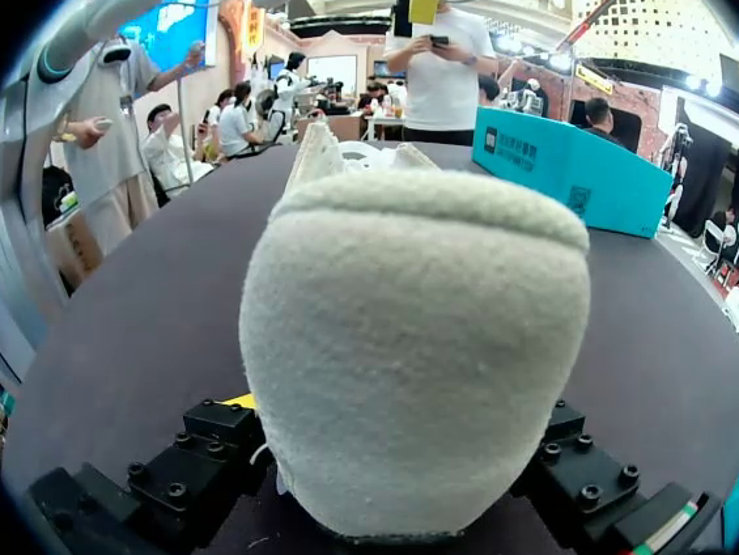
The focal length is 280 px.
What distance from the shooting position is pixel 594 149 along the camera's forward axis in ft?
0.794

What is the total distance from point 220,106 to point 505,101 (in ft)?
14.614

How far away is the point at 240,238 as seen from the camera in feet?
0.903

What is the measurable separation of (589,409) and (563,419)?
93 mm

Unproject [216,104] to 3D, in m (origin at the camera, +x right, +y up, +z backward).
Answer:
(-1.846, 2.072, -2.425)

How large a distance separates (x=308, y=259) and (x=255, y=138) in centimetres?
281.9

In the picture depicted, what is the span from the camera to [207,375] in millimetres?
139

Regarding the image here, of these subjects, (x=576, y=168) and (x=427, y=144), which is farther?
(x=427, y=144)

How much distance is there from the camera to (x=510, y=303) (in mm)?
37

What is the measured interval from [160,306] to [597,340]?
356 mm

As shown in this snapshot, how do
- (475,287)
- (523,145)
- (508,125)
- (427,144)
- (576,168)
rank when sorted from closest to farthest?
(475,287)
(576,168)
(523,145)
(508,125)
(427,144)

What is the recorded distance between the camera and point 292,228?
0.045 meters

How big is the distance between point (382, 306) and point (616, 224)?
19.06 inches

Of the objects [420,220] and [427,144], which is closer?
[420,220]

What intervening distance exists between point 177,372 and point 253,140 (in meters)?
2.686

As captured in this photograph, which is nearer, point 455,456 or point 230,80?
point 455,456

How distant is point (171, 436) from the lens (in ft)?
0.338

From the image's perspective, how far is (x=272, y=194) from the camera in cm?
38.9

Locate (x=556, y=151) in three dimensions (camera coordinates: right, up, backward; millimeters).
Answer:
(249, 175, -280)

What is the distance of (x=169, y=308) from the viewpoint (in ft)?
0.613

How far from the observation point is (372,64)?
15.414 ft

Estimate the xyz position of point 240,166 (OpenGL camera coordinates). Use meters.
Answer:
(-0.322, 0.275, -0.590)

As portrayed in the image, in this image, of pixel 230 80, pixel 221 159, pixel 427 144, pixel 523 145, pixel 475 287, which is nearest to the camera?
pixel 475 287
